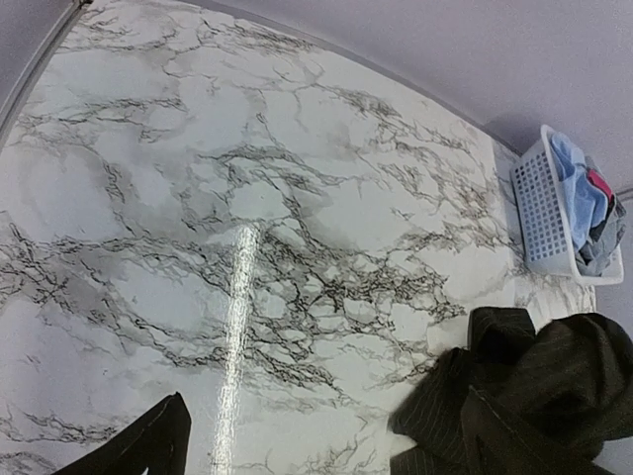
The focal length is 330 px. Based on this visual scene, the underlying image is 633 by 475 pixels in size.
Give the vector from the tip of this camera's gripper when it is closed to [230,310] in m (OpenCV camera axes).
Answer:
(-0.080, 0.003, 0.182)

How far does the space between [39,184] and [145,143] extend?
10.9 centimetres

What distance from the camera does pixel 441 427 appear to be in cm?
31.2

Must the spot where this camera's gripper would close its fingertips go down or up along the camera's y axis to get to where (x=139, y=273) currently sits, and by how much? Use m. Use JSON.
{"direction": "up", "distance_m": 0.029}

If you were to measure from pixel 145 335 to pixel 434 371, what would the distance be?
30.7cm

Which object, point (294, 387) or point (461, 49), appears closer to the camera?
point (294, 387)

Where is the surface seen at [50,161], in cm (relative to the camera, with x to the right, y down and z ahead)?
(-24.5, -7.4, 22.5)

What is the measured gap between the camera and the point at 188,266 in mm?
267

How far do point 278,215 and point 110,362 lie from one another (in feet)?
0.66

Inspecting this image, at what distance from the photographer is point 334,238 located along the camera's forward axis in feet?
1.10

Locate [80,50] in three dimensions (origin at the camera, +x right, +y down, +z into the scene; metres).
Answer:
(-0.260, -0.207, 0.251)

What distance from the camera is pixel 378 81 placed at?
425 millimetres

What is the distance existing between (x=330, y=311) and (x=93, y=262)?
0.22 m

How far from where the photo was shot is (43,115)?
22.6 centimetres

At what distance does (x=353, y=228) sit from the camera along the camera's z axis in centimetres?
34.9

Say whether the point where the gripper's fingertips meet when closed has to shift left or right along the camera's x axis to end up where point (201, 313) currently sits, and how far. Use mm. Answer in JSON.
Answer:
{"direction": "left", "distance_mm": 103}

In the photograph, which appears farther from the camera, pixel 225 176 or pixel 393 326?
pixel 393 326

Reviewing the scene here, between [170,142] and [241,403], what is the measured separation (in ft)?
0.80

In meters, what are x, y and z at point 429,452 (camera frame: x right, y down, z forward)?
(0.120, 0.235, 0.313)

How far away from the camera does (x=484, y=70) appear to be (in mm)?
422

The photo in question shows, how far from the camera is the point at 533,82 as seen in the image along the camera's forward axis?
0.42 metres

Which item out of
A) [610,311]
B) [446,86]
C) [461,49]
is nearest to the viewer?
[461,49]

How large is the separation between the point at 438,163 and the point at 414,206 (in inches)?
3.62

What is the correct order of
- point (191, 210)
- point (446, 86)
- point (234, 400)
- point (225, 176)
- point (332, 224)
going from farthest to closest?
point (446, 86) > point (332, 224) > point (225, 176) > point (191, 210) > point (234, 400)

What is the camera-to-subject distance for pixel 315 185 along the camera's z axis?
1.116ft

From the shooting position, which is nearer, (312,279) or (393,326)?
(312,279)

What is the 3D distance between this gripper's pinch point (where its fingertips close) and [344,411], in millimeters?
233
